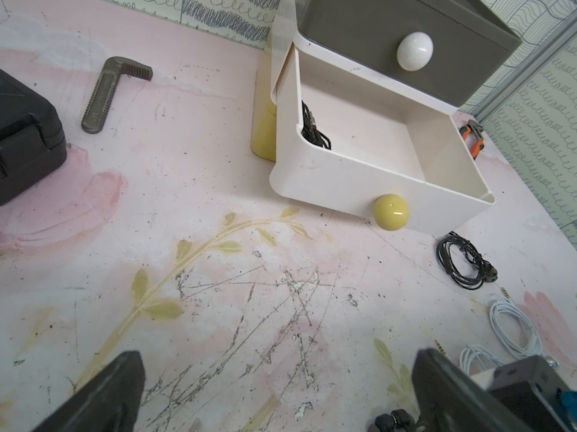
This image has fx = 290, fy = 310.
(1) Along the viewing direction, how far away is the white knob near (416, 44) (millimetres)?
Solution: 244 millimetres.
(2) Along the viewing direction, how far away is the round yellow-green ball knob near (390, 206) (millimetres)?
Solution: 233 millimetres.
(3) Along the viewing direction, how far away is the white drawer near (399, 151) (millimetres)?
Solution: 347 millimetres.
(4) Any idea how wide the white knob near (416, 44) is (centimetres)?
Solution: 2.9 centimetres.
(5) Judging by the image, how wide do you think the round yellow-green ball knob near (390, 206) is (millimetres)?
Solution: 27 millimetres.
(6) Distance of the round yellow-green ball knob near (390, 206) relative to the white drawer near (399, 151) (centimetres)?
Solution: 14.0 centimetres.
